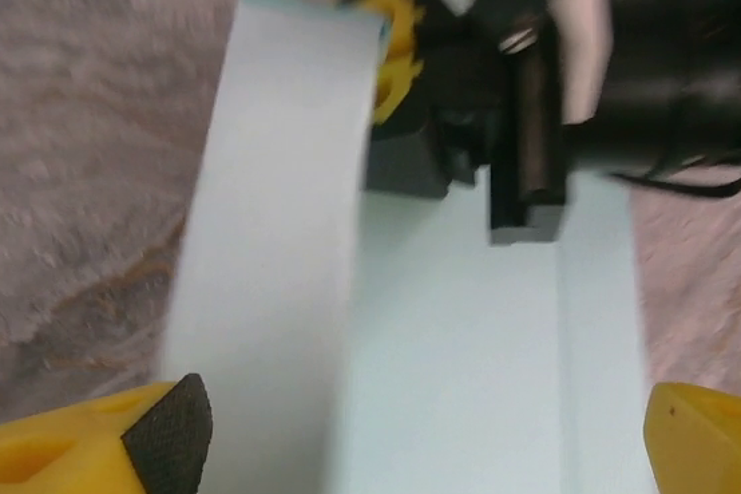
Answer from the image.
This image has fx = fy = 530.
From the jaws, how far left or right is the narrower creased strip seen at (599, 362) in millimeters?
Right by 83 mm
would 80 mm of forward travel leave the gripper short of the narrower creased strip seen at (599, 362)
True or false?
True
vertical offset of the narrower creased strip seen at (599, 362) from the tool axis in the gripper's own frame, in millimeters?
Down by 96 mm
